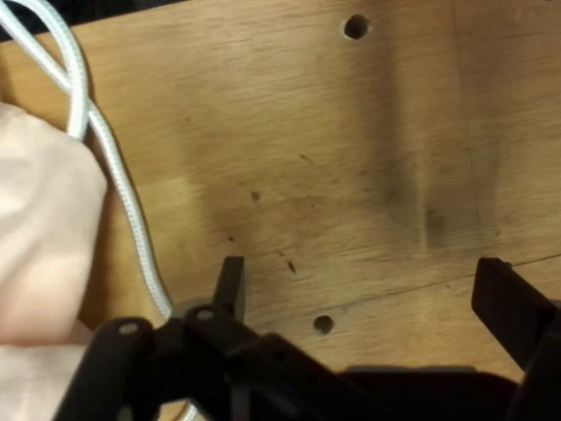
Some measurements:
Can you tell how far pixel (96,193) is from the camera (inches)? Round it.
About 7 in from the camera.

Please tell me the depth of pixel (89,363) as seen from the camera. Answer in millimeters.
I'd estimate 94 mm.

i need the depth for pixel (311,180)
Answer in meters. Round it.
It's about 0.19 m away.

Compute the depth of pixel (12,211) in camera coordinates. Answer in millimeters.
Maybe 152 mm.

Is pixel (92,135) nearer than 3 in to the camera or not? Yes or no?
No

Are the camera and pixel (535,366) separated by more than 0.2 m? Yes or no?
No

